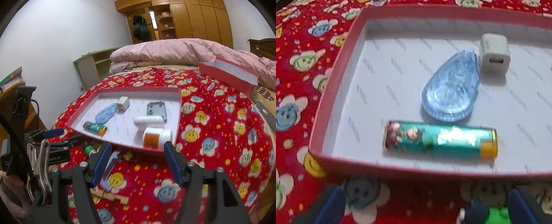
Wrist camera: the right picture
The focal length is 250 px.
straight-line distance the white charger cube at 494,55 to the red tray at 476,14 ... 6.7 centimetres
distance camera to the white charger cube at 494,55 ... 20.5 centimetres
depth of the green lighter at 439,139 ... 17.0 centimetres
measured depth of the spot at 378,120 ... 19.5 centimetres
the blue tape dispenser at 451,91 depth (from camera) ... 19.6 centimetres
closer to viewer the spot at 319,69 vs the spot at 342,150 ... The spot at 342,150
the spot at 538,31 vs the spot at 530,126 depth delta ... 5.9 centimetres
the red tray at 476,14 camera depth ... 24.4 centimetres
